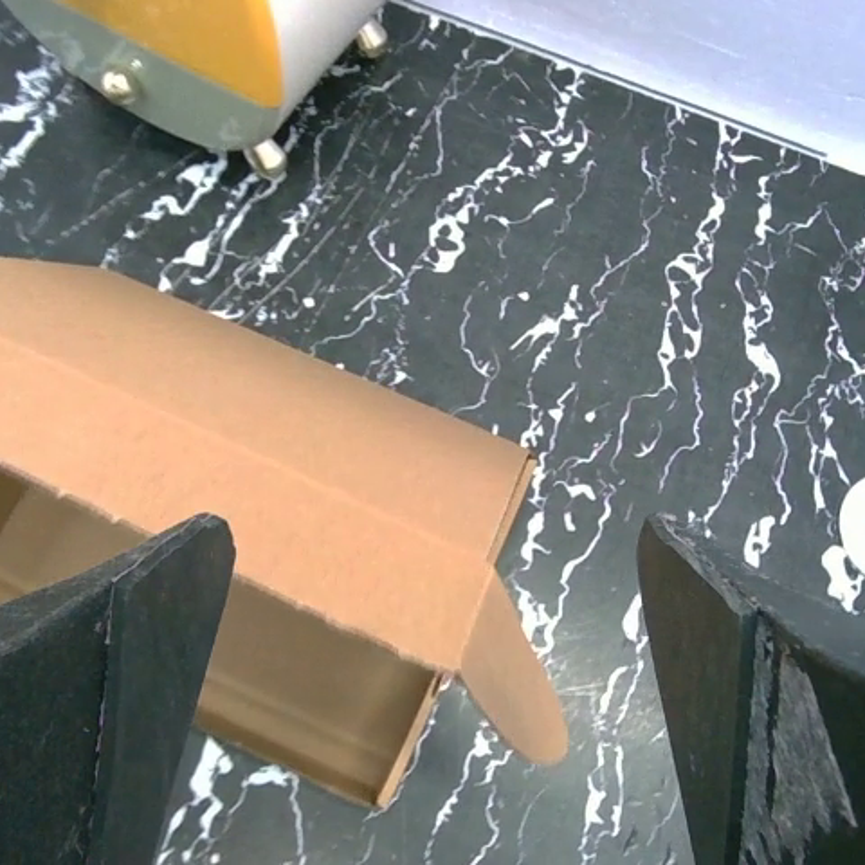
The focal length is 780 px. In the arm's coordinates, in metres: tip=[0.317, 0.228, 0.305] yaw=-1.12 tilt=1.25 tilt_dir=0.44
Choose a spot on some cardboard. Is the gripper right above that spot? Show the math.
Cardboard: pixel (132, 413)
Going straight down, the gripper lands at: (427, 586)
Error right in the picture ≈ -0.084 m
Error up in the picture ≈ 0.049 m
Picture right, in the arm's axes = (cos(yaw), sin(yaw)) = (cos(-1.12), sin(-1.12)) = (0.436, -0.900)
Picture up, in the arm's axes = (-sin(yaw), cos(yaw)) = (0.900, 0.436)
Move = error right × picture right + error up × picture up = -0.084 × (0.436, -0.900) + 0.049 × (0.900, 0.436) = (0.007, 0.097) m
Target = tip + move = (0.317, 0.228) + (0.007, 0.097) = (0.324, 0.325) m
Distance to move = √(0.007² + 0.097²) = 0.097 m
Lined up (within 0.02 m)? 0.097 ≥ 0.02, so no
